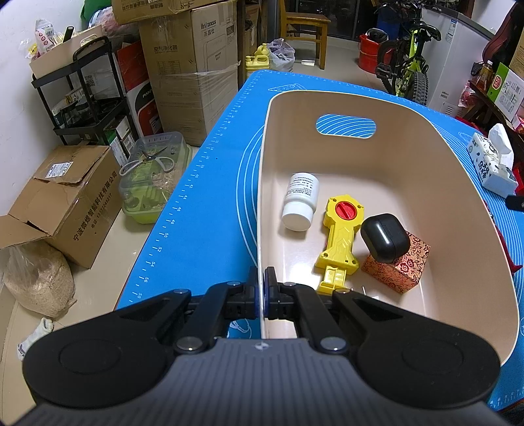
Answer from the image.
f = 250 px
If this photo were rotated a quarter turn clockwise, would the black shelf cart end up below or above the green bicycle?
=> Above.
Which side of the green bicycle, right or left as the camera sees it, would you poke so that it slides farther from the white pill bottle at pixel x=301, y=199?
=> Left.
If the photo is revealed on screen with an upward wipe, which of the green bicycle or the white pill bottle at pixel x=301, y=199 shows up first?
=> The white pill bottle.
From the camera, which is not to the left of the other, the white pill bottle at pixel x=301, y=199 or the black shelf cart?
=> The white pill bottle.
If this photo were flipped upside down, would the black shelf cart appear below the white pill bottle at pixel x=301, y=199?
=> Yes.
